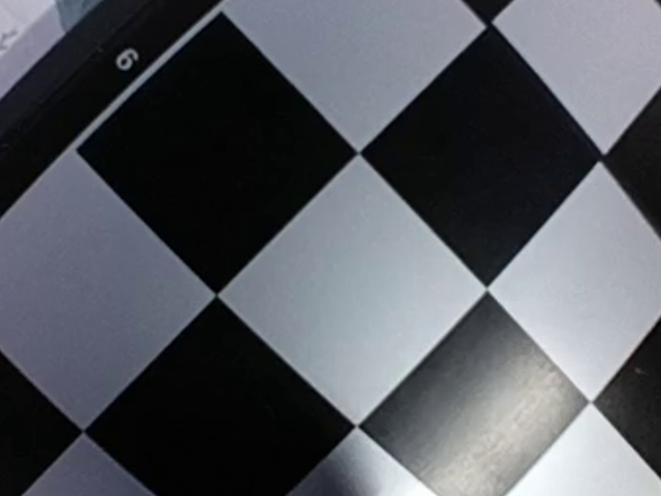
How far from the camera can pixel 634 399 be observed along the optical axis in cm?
11.7

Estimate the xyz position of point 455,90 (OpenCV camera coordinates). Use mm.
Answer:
(21, -26, 106)

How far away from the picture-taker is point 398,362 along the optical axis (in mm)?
108

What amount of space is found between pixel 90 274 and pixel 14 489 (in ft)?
0.130

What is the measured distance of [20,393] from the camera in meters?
0.097

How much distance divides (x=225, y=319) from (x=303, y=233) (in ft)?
0.059

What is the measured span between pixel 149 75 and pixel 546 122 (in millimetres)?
67

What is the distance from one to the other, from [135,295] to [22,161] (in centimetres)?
2.7

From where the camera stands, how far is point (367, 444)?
0.354 feet

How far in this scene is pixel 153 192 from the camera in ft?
0.325

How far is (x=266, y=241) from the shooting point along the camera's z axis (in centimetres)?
10.3

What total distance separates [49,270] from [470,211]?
68 millimetres

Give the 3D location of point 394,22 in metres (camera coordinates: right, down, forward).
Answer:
(0.010, -0.037, 0.104)

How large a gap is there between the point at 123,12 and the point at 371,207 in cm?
5.0

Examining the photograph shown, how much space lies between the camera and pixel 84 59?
0.315ft

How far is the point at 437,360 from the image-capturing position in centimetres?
10.9

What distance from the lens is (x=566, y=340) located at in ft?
0.372

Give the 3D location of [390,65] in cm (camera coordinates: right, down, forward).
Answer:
(1.0, -2.9, 10.4)
